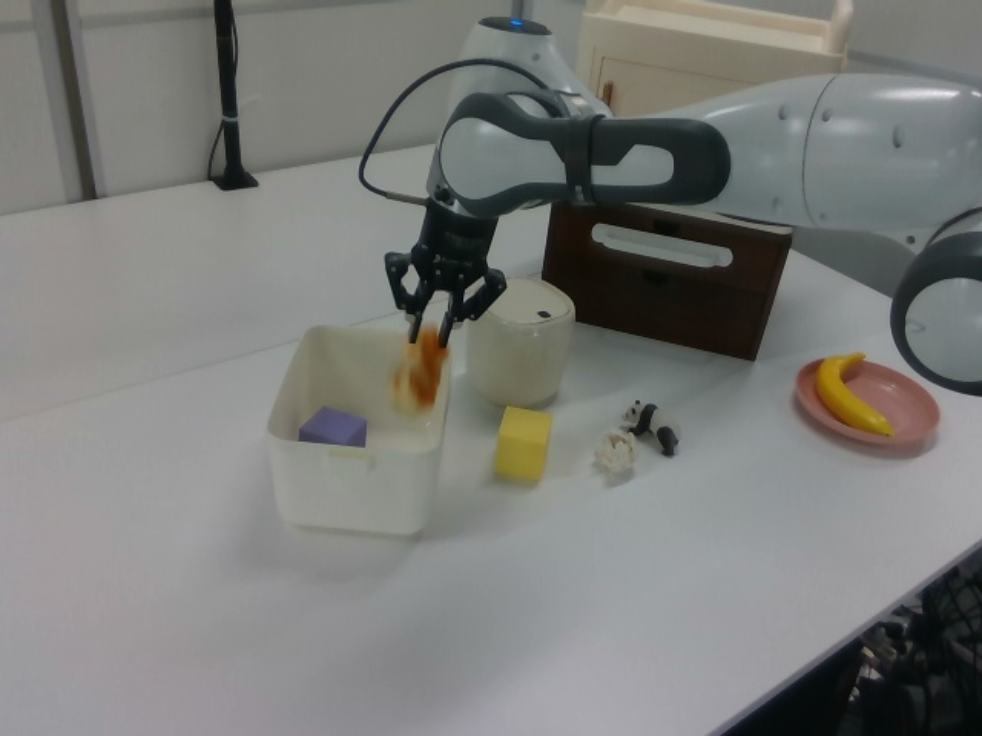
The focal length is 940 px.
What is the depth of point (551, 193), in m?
0.74
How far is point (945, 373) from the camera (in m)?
0.59
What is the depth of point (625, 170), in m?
0.70
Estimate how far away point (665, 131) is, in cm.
67.7
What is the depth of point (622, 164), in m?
0.70
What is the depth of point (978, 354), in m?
0.56
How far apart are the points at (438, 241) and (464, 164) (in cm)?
18.9
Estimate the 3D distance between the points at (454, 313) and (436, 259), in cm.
7.1
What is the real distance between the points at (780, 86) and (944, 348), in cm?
22.9
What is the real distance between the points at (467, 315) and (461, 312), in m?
0.01
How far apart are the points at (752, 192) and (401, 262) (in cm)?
42.1
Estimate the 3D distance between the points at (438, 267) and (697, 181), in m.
0.37
